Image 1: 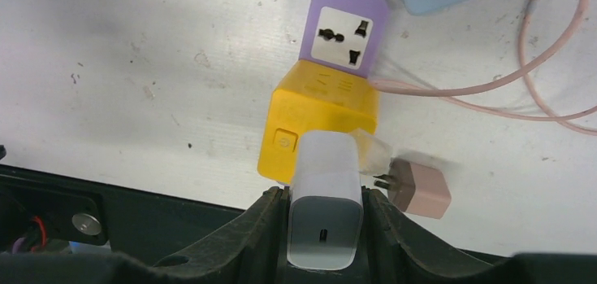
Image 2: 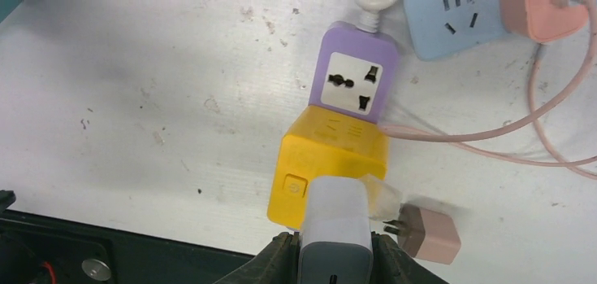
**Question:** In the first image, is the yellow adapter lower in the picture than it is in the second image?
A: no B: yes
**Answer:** A

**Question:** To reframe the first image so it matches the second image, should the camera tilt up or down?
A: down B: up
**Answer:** B

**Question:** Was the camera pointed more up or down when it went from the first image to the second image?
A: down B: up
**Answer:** B

